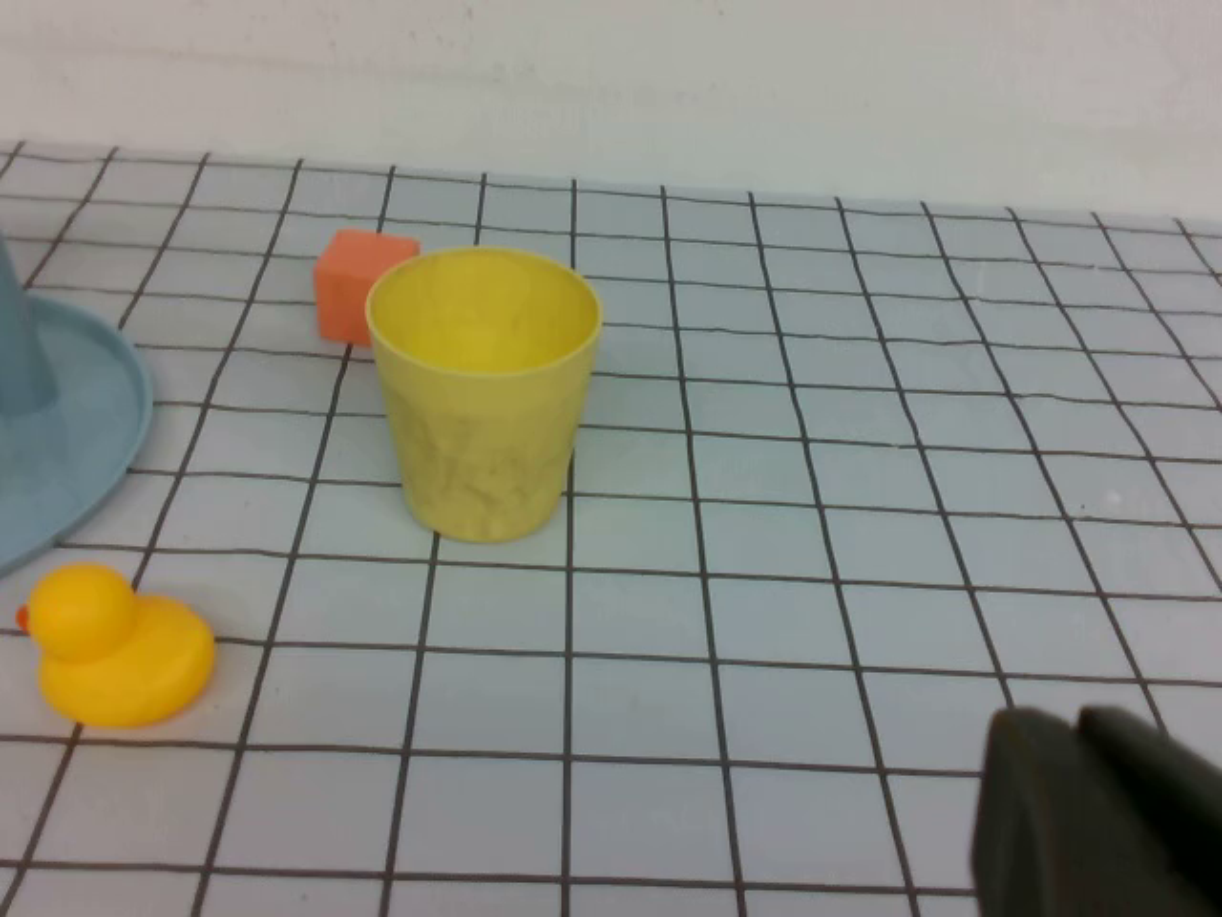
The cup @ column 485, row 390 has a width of 0.065 meters.
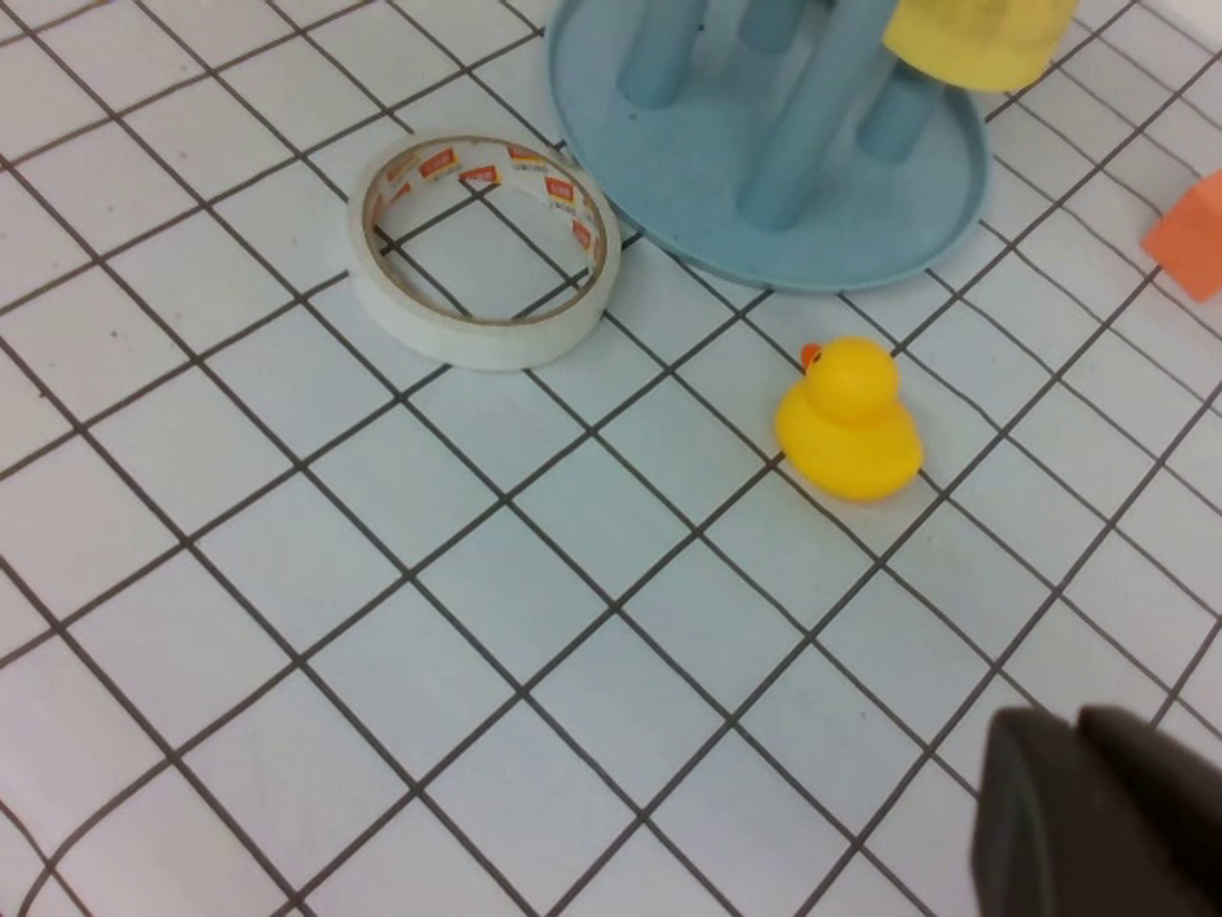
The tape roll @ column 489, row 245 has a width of 0.090 meters.
